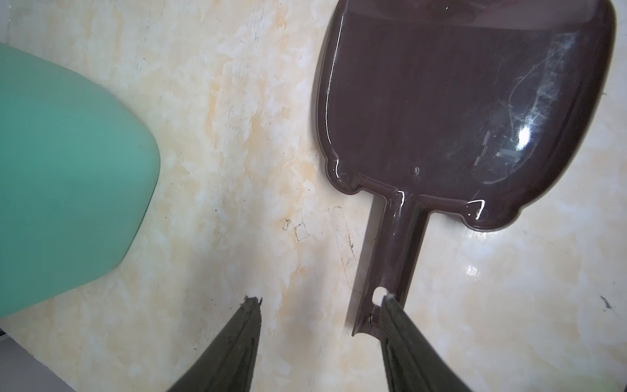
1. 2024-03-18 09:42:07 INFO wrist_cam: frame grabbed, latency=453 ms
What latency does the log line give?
453 ms
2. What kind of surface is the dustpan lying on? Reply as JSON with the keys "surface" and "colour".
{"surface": "marble-patterned floor", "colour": "cream"}
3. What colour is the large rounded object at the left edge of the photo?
Green
4. Which of pixel column 250, row 187 and pixel column 442, row 35 is the camera farther from?
Pixel column 250, row 187.
5. At what distance from the camera does the dark brown plastic dustpan located at column 458, row 101 appear?
Roughly 6.0 in.
6. Of the two, pixel column 141, row 79 and pixel column 451, row 51, which is closest to the camera?
Pixel column 451, row 51.
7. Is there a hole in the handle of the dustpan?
Yes, there is.
